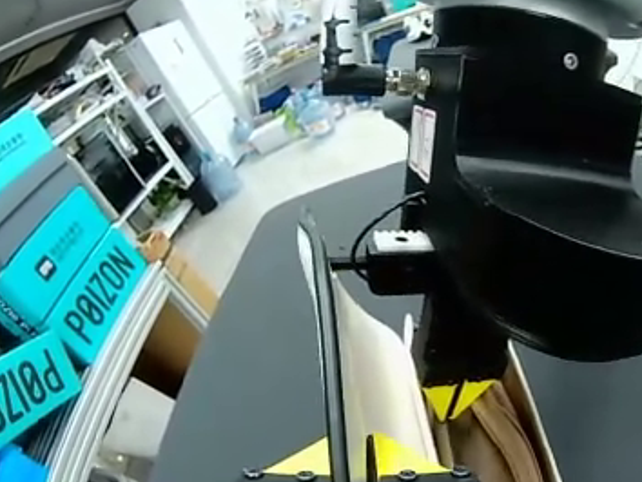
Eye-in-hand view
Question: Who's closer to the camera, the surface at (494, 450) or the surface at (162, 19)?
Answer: The surface at (494, 450)

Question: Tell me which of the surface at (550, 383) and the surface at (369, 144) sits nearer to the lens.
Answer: The surface at (550, 383)

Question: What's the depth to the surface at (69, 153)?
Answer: Around 9.1ft

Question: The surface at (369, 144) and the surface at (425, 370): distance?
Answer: Around 10.4ft

